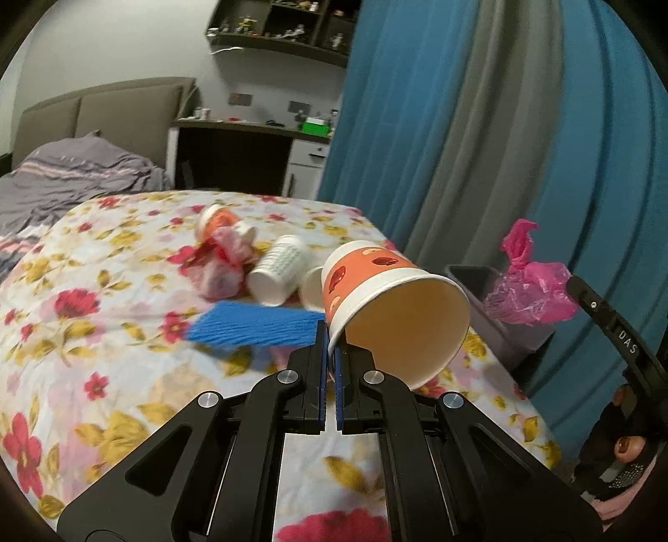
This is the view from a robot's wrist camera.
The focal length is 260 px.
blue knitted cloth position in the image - 251,325
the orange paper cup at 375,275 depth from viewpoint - 11.0 cm
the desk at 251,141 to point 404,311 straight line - 150.4 cm
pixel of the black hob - no black hob visible
